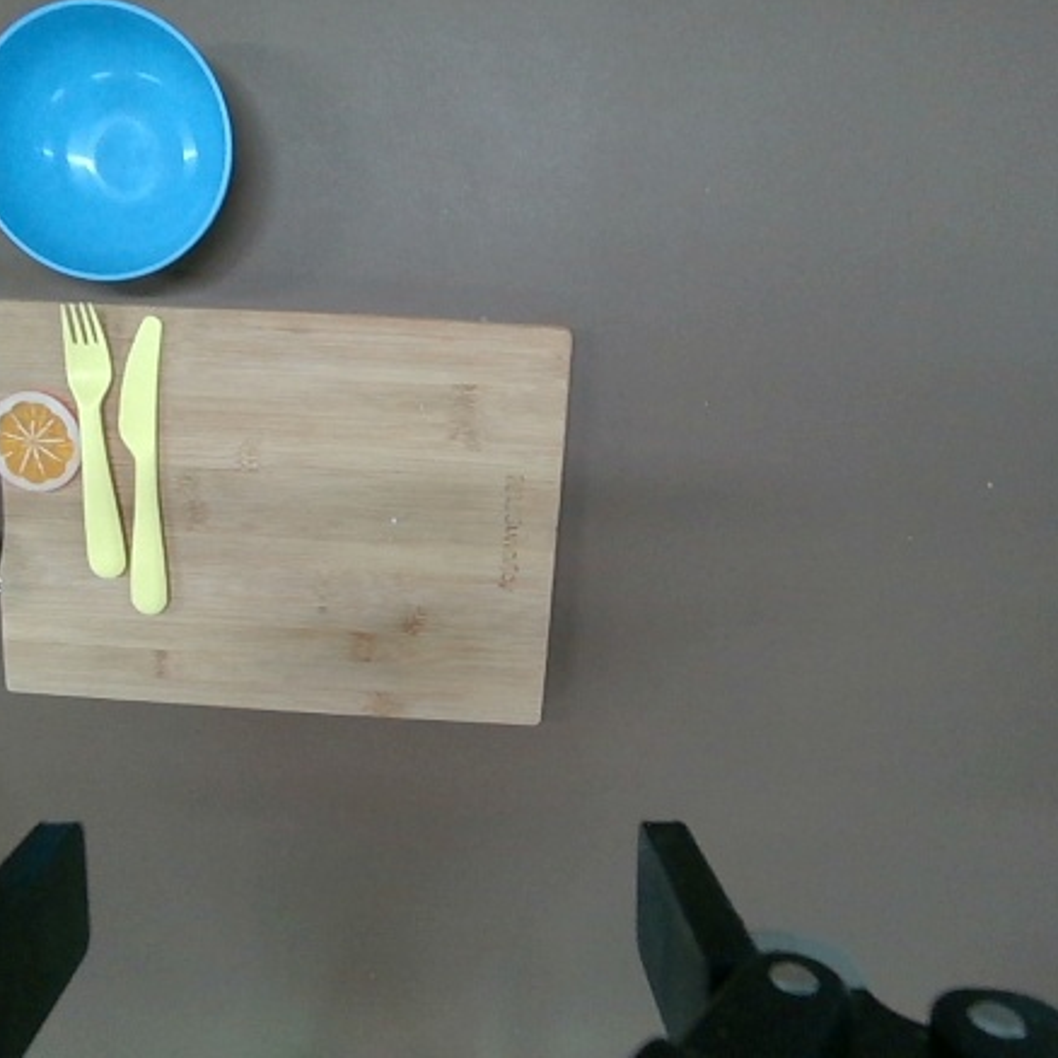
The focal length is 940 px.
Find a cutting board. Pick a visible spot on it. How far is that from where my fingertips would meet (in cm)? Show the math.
Where the fingertips would meet: at (364, 842), depth: about 16.4 cm
Cutting board: at (358, 467), depth: about 54.3 cm
Forward = object depth - fingertip depth = 54.3 - 16.4 = 37.9 cm
Right of the fingertips: about -2.7 cm
Down from the fingertips: about -7.5 cm
Distance = sqrt(forward^2 + right^2 + down^2) = sqrt(37.9^2 + (-2.7)^2 + (-7.5)^2) = 38.7 cm
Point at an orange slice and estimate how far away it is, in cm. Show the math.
Pixel: (32, 428)
Edge pixels: (31, 392), (31, 489)
Size in pixels = 489 - 392 = 97 px
Physical size: about 5.7 cm
Distance = focal length * physical size / size in pixels = 940 * 5.7 / 97 = 55.2 cm
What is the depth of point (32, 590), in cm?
56.6
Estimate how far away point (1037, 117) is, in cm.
49.6
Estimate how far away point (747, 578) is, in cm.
55.6
